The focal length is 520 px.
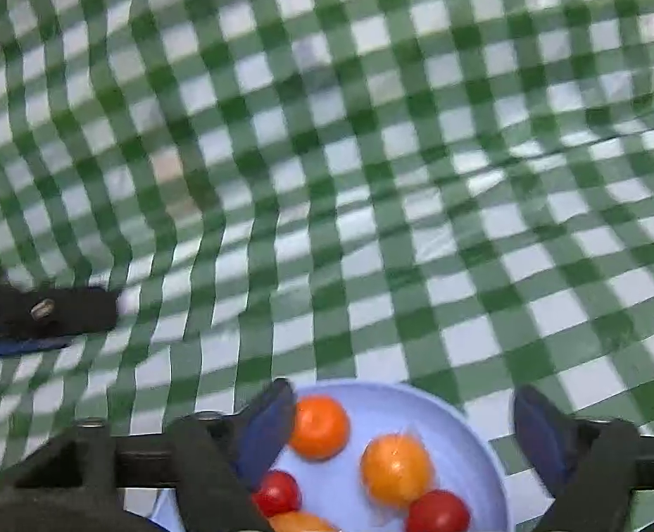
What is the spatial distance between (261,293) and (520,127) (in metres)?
0.31

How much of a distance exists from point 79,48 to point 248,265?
30.4 centimetres

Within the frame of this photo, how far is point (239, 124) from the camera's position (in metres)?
0.52

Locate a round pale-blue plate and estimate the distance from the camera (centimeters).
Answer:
(483, 455), 23.5 centimeters

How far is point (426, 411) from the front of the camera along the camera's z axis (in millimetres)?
273

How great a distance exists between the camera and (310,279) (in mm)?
432

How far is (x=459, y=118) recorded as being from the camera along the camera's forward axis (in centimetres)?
51.1

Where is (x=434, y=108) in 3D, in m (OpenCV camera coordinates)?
(0.105, -0.160, 0.507)

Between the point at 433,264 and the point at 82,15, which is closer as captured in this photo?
the point at 433,264

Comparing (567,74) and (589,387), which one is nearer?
(589,387)

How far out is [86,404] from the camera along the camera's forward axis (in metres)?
0.40

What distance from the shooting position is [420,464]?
0.786 ft

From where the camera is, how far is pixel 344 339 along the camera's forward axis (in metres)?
0.37

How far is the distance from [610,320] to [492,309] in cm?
8.0

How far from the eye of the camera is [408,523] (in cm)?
22.6

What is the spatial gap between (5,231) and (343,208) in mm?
419

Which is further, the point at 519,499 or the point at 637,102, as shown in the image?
the point at 637,102

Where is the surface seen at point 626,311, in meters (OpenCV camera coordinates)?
(0.189, 0.029, 0.294)

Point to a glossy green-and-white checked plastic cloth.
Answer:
(480,92)
